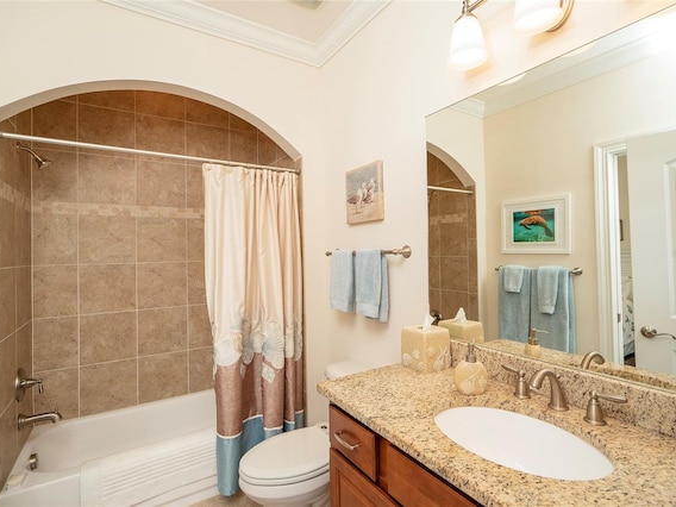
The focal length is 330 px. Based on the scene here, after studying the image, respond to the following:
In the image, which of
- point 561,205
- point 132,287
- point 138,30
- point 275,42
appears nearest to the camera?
point 561,205

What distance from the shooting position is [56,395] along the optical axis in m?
2.19

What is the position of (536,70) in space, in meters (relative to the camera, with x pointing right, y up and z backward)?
(0.64, 0.59, -1.08)

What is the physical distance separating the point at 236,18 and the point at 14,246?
173 cm

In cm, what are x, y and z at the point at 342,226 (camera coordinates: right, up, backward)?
(2, 16, -201)

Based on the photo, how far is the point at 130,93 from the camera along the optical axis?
2465 mm

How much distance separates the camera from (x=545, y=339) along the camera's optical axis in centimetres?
110

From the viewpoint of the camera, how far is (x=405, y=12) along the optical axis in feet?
4.99

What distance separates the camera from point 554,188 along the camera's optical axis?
1.09 meters

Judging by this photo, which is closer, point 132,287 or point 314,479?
point 314,479

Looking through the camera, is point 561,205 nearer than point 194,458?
Yes

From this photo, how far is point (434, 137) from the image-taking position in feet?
4.65

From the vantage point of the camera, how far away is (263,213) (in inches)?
75.7

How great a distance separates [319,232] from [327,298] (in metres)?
0.43

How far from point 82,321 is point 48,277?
36cm

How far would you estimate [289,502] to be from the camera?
1.39 m

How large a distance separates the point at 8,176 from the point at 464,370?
232 cm

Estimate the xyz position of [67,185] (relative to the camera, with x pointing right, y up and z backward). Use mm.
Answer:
(-1845, 466, -2245)

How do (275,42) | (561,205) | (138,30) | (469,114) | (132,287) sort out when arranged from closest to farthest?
(561,205) → (469,114) → (138,30) → (275,42) → (132,287)

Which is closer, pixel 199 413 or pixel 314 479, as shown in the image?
pixel 314 479

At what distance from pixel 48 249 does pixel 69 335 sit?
59 cm

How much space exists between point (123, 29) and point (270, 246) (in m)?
1.29

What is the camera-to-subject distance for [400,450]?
34.5 inches
